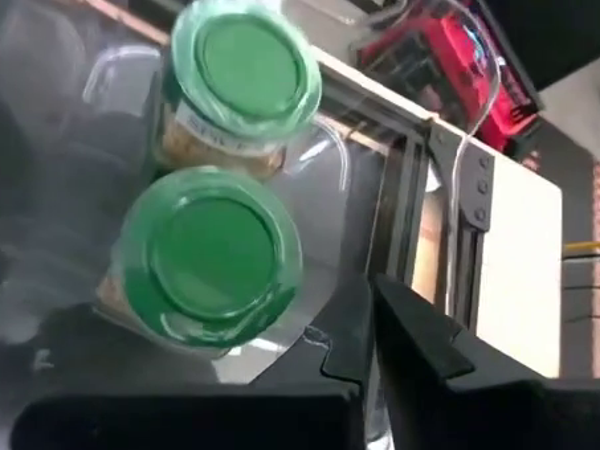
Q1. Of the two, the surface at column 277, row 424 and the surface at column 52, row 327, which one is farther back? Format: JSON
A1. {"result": "surface at column 52, row 327"}

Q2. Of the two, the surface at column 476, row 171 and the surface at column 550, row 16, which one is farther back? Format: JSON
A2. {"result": "surface at column 550, row 16"}

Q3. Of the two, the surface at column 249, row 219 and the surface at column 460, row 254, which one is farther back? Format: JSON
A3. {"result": "surface at column 460, row 254"}

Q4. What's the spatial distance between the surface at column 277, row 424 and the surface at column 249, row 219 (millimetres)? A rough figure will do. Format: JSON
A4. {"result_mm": 85}

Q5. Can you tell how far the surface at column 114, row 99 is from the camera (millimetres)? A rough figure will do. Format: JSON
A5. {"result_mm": 218}

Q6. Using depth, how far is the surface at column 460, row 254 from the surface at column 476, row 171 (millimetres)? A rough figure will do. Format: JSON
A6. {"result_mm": 62}

